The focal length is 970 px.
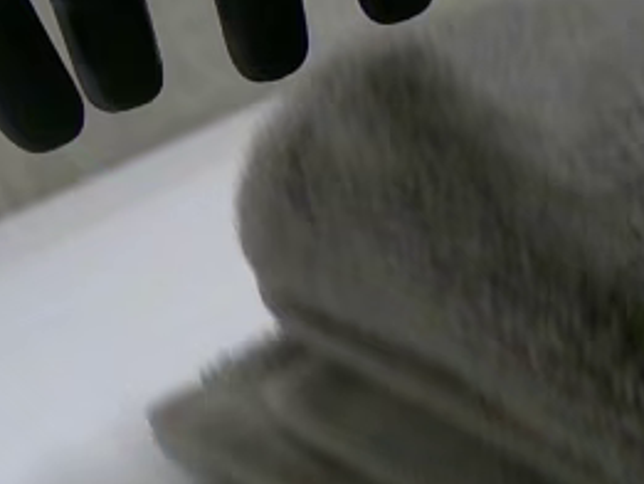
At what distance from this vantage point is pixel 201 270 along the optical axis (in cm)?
42.8

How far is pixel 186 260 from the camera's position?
0.446 metres

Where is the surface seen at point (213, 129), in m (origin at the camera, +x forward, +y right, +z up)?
(0.675, -0.073, 0.076)

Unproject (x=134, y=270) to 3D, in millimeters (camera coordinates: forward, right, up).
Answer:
(449, -85, -13)

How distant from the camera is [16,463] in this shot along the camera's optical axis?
31.8 cm

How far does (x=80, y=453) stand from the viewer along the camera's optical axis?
316 mm

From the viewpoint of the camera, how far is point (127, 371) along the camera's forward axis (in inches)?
14.14

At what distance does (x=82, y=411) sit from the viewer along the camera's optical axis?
1.115 feet

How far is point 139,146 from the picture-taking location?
67.2cm

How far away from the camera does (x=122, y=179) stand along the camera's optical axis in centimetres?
61.9

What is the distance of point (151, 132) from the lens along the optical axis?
676mm
